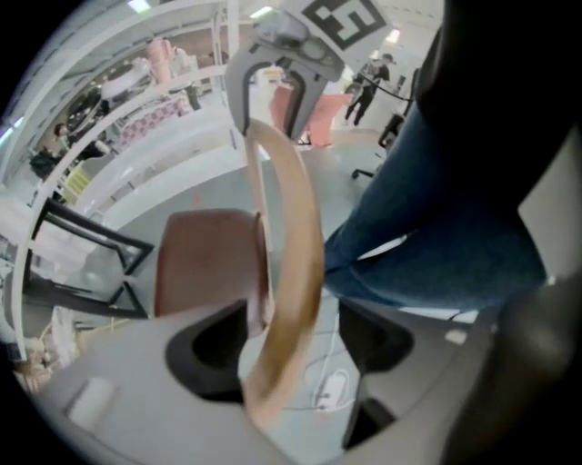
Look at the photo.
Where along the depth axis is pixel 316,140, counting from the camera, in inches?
Approximately 46.2 in
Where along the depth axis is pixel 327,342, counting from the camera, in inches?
Approximately 23.3 in
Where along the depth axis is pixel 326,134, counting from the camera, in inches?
Approximately 46.1 in
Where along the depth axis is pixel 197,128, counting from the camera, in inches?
Approximately 26.7 in
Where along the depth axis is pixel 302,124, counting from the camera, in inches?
Approximately 6.0 in
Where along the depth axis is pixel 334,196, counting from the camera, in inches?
Approximately 38.0 in
